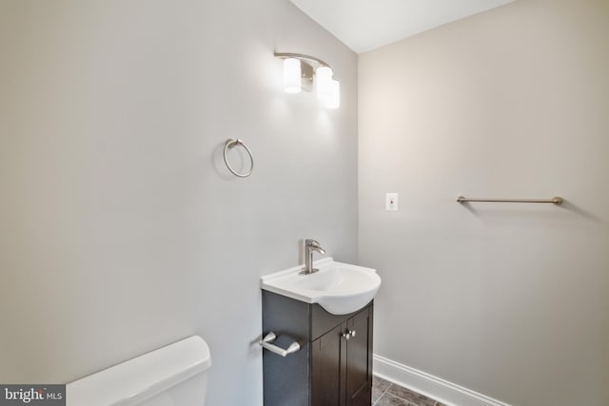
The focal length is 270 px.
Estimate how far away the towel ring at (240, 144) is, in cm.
124.6
